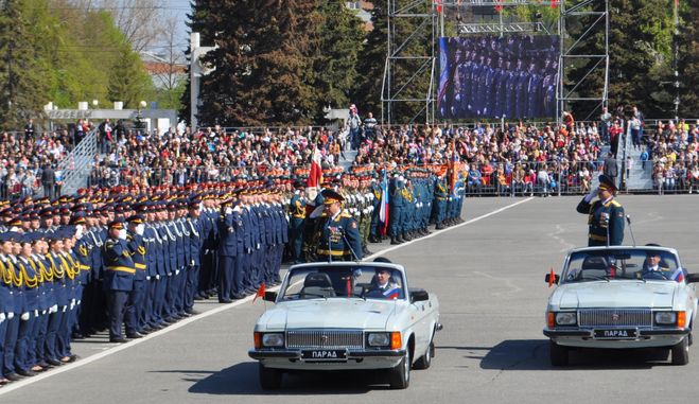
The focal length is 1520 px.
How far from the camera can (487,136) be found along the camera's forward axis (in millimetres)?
62938

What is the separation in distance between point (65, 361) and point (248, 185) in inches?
406

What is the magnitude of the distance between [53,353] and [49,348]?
0.10 meters

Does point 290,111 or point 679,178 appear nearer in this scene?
point 679,178

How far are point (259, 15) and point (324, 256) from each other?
59966 millimetres

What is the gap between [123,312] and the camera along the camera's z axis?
63.3 ft

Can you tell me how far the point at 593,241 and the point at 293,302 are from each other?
19.5ft

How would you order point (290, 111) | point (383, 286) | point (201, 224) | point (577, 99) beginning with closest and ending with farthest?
point (383, 286), point (201, 224), point (577, 99), point (290, 111)

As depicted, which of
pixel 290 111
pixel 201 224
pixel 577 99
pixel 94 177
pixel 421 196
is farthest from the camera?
pixel 290 111

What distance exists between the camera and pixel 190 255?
837 inches

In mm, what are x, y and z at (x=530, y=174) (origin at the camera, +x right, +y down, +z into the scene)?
(7195, -1094, 60375)

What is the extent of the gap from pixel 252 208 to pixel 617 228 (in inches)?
285

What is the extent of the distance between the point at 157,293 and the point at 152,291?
0.24 m

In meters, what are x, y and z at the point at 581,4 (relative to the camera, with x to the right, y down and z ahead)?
(9.88, -8.39, 64.75)

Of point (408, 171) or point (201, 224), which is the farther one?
point (408, 171)

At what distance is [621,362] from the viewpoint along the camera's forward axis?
1598 cm

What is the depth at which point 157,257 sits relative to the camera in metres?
19.8

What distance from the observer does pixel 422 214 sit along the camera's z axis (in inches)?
1548

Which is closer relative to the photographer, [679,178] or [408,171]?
[408,171]

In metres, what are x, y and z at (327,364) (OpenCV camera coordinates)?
(-0.20, 1.48, 13.91)

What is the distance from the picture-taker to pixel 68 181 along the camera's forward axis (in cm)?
5556

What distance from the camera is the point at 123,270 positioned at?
1872 cm

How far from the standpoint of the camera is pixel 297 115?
260 feet
